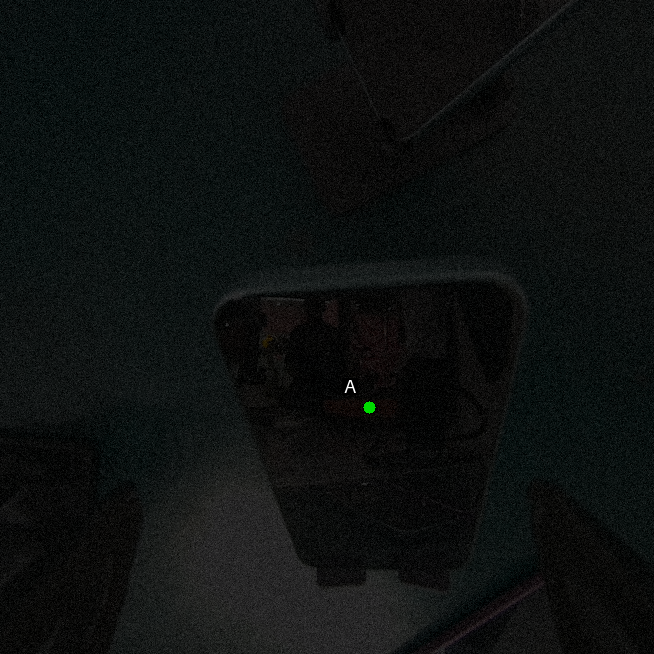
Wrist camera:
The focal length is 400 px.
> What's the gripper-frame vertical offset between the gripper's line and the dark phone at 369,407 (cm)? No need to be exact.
1 up
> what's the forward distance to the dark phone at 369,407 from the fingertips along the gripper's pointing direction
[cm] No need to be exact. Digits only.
2
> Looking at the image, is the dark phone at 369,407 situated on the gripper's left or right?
right
